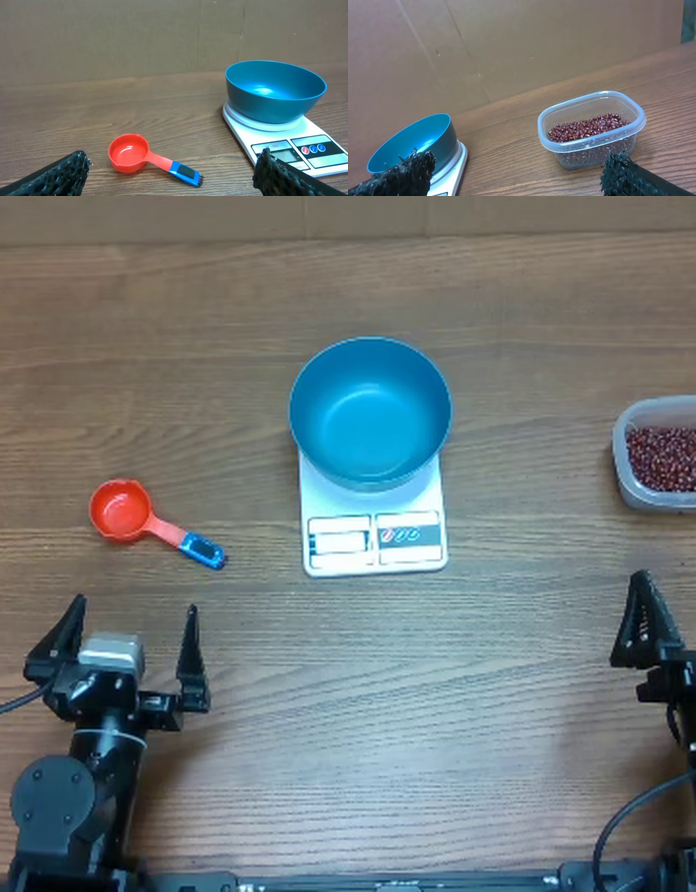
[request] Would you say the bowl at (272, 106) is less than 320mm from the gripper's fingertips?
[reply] yes
